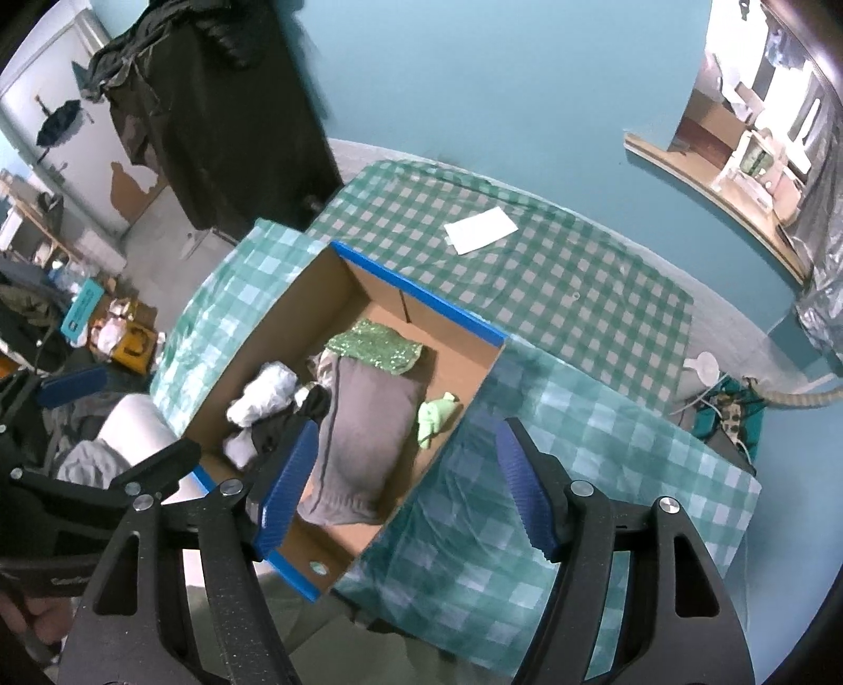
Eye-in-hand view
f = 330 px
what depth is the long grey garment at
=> About 12.9 in.
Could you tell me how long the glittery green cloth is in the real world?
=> About 3.9 in.
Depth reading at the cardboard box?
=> About 13.2 in.
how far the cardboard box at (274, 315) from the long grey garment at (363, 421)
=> About 5.9 in.
